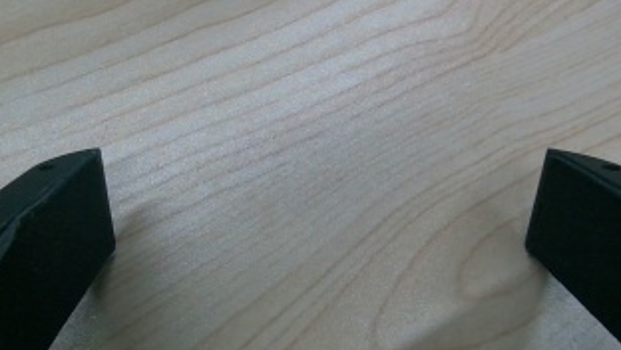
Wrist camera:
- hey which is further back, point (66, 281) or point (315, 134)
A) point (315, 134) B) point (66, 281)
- A) point (315, 134)
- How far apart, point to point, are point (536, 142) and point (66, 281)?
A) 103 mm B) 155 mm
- A) 103 mm
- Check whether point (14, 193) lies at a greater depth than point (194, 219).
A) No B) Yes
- A) No
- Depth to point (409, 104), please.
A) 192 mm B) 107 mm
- B) 107 mm
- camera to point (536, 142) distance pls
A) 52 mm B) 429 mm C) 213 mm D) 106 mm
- D) 106 mm
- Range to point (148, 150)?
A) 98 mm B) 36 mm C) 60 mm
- A) 98 mm
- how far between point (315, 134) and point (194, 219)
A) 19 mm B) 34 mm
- B) 34 mm
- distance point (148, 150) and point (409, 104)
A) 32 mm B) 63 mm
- B) 63 mm
